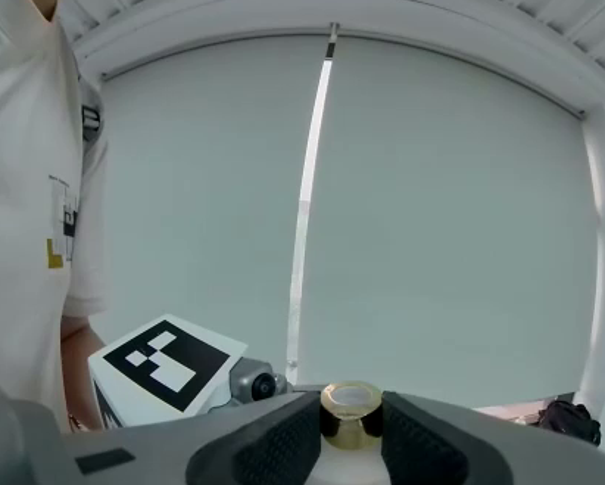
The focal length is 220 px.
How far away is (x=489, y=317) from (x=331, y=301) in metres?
0.747

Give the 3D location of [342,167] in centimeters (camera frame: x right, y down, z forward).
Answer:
(16.6, -33.5, 96.9)

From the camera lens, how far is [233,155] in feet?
3.454

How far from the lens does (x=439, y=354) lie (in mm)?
766

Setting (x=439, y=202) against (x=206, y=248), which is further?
(x=206, y=248)

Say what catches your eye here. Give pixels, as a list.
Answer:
- gold cap (352, 409)

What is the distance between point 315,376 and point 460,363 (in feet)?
2.201

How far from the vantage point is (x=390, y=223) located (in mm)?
896

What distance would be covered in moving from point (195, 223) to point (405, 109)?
1134 mm

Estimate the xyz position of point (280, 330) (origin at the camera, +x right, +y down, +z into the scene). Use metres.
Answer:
(-0.103, 0.370, 0.902)

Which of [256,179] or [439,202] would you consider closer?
[439,202]

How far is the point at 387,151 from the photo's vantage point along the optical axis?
3.114ft

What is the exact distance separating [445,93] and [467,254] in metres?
0.881

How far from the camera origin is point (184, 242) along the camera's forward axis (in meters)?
1.030

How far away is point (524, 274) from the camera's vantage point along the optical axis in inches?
29.17

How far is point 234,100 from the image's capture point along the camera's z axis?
3.620ft

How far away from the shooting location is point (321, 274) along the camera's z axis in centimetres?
91.1
